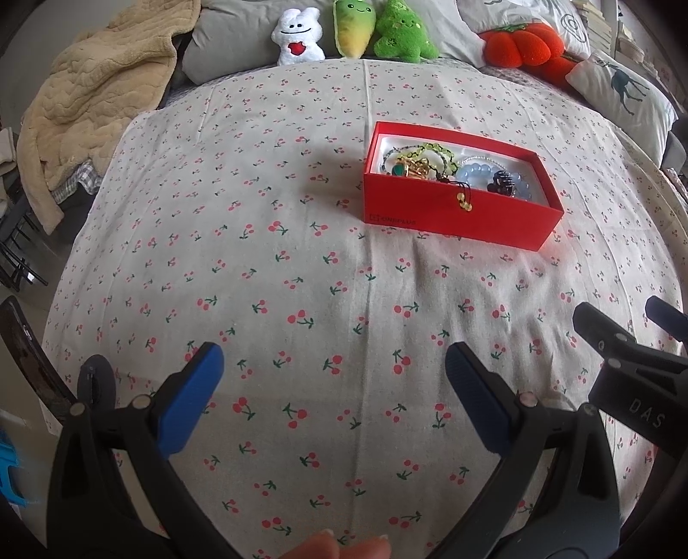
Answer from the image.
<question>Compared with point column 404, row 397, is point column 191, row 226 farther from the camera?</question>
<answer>yes</answer>
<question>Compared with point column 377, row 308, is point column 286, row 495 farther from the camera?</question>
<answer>no</answer>
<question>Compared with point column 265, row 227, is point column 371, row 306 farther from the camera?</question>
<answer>no</answer>
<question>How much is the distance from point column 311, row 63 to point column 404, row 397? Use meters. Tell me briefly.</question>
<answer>0.559 m</answer>
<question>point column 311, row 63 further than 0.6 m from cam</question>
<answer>no</answer>
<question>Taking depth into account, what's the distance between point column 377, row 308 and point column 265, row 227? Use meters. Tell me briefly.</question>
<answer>Approximately 0.123 m.</answer>
